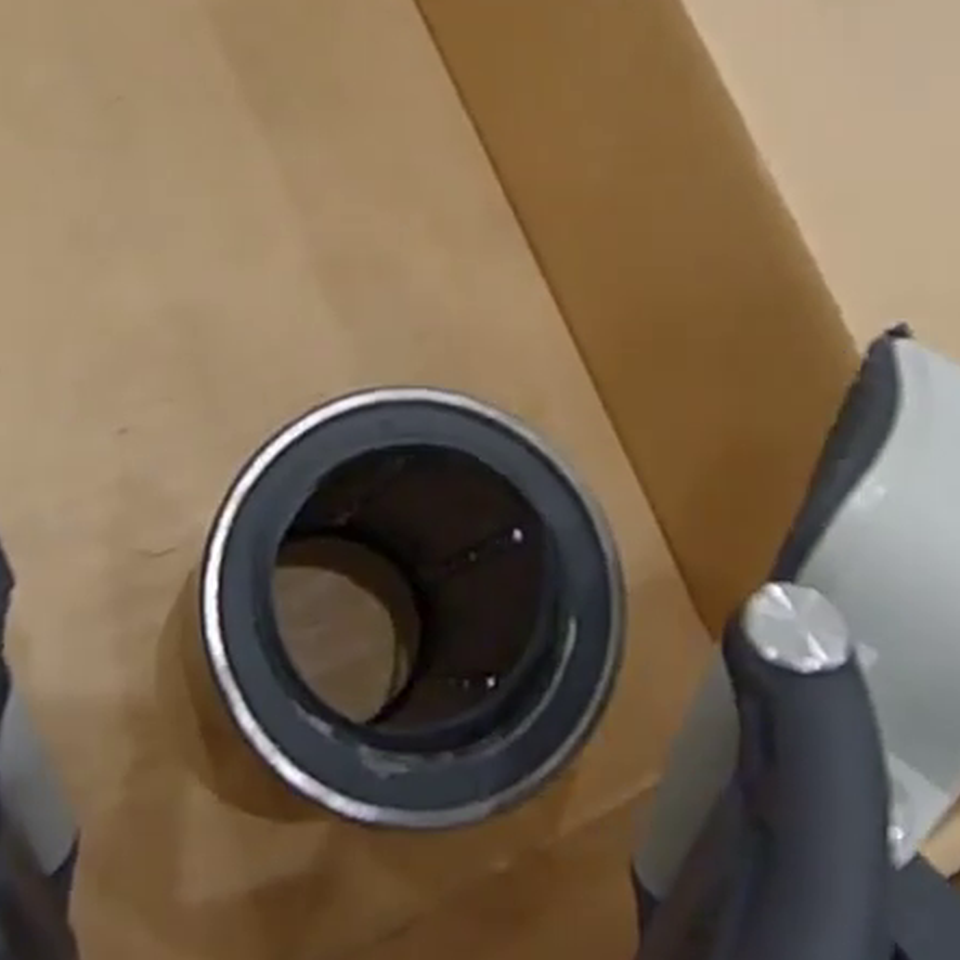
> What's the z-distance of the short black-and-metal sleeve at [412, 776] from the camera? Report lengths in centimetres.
The short black-and-metal sleeve at [412, 776] is at a depth of 11.7 centimetres.
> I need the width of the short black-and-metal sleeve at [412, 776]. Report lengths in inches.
The short black-and-metal sleeve at [412, 776] is approximately 2.0 inches in width.
